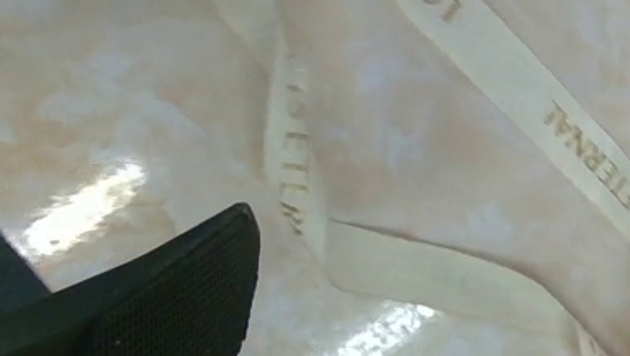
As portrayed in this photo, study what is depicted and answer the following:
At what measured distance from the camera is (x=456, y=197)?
0.909 feet

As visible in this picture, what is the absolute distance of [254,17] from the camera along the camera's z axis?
9.92 inches

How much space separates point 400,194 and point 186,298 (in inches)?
6.45

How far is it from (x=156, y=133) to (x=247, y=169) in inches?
1.27

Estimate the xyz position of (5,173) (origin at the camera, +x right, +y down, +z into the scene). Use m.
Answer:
(-0.095, -0.002, 0.254)

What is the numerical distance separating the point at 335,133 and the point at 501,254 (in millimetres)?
85

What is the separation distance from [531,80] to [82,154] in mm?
162

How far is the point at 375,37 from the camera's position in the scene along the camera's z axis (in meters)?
0.259

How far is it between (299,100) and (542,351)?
5.87 inches

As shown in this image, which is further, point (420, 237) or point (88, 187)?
point (420, 237)

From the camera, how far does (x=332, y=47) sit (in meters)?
0.258

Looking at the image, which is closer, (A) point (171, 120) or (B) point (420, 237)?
(A) point (171, 120)

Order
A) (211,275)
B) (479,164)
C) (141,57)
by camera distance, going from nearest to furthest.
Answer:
(211,275) < (141,57) < (479,164)

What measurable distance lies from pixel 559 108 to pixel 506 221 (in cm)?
5.0

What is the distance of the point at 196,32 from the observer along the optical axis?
0.823ft

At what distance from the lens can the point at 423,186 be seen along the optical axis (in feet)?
0.899

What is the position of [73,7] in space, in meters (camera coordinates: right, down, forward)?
(-0.074, -0.055, 0.245)

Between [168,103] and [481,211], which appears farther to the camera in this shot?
[481,211]

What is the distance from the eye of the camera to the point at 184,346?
0.388 ft

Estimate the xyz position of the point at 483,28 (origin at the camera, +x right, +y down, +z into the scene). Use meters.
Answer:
(0.063, -0.057, 0.263)

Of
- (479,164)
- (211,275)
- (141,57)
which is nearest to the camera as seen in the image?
(211,275)

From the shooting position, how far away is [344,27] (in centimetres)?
25.7

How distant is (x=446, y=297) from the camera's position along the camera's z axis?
0.938ft
